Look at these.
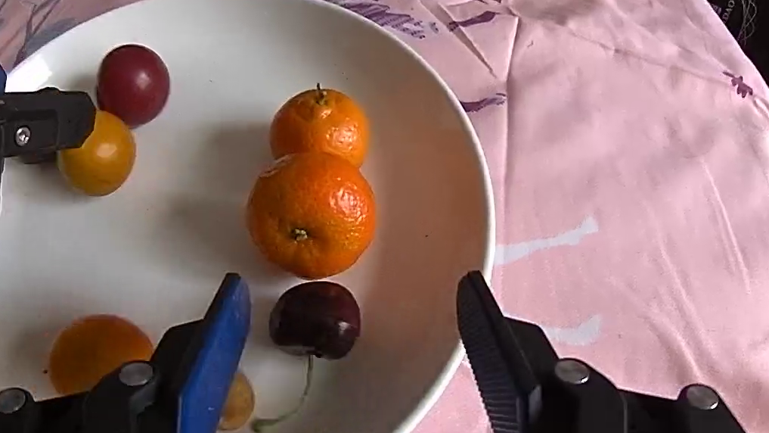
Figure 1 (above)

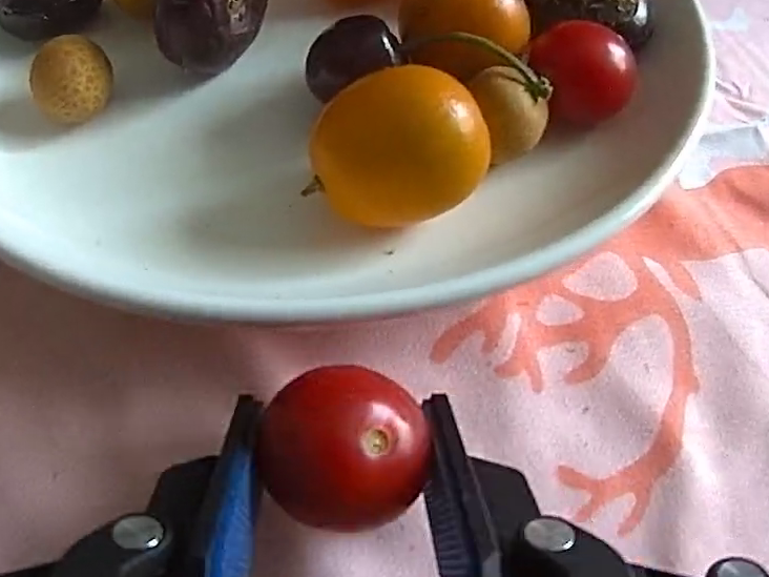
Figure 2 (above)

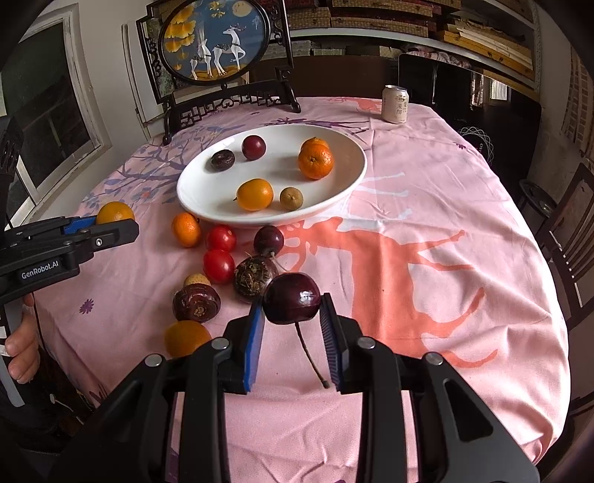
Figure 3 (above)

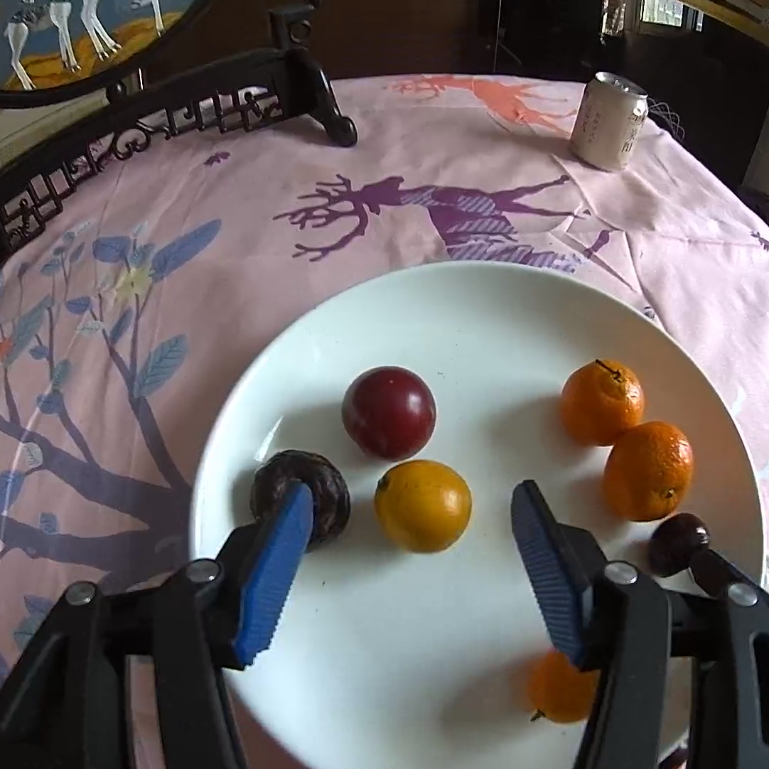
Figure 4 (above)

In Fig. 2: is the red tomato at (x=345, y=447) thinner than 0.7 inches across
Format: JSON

{"answer": false}

